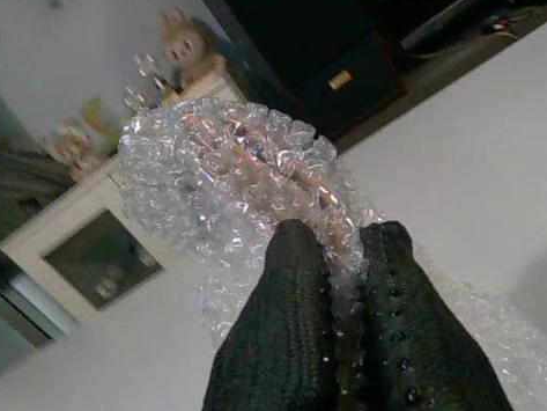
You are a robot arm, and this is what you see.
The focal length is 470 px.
- Checking: how far is the spot at (229, 357) from my camera right now?
1) 0.040 m 2) 0.107 m 3) 0.066 m
- 3)
- I want to know how far the spot at (215, 109) is from the camera.
1) 0.197 m 2) 0.129 m
- 2)
- Find the distance between the spot at (263, 148) and the camera.
1) 0.031 m 2) 0.124 m 3) 0.062 m 4) 0.247 m
- 2)
